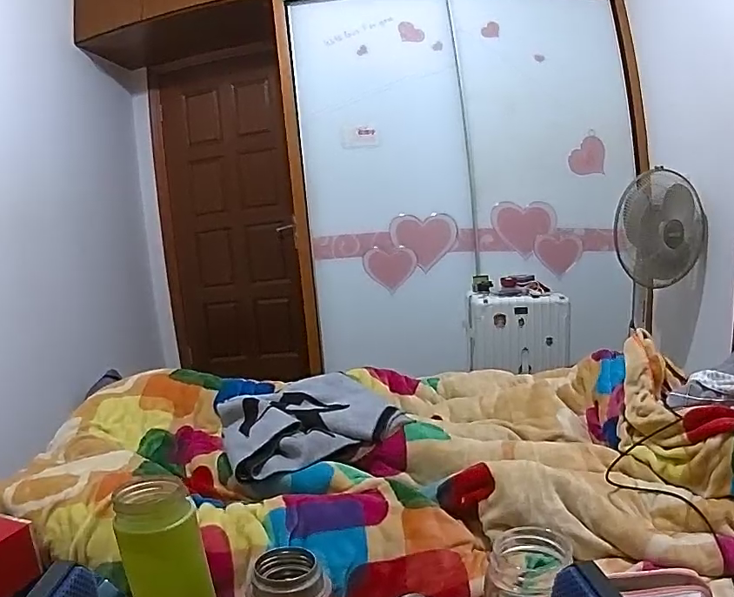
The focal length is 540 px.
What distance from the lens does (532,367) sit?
1866 mm

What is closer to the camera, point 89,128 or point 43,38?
point 43,38

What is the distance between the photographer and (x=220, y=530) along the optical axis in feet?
2.136

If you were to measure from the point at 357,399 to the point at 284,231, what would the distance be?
6.578 ft

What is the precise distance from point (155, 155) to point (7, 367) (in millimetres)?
1659

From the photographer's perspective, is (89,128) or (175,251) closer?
(89,128)

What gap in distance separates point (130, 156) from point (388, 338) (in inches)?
70.57

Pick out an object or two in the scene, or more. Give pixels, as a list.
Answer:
- clear glass jar (526, 580)

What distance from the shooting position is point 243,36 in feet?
8.698

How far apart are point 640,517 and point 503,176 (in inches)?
70.16

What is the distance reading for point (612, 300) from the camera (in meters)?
2.258

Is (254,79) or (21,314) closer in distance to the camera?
(21,314)

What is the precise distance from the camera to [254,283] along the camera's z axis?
2975 millimetres

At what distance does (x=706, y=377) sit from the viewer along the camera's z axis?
80.9cm

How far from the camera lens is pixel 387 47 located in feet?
7.255

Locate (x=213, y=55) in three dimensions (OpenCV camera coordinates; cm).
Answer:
(-83.3, -145.0, 281.3)

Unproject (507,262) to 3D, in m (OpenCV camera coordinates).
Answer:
(0.606, -0.172, 2.288)

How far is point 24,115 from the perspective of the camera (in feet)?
5.959
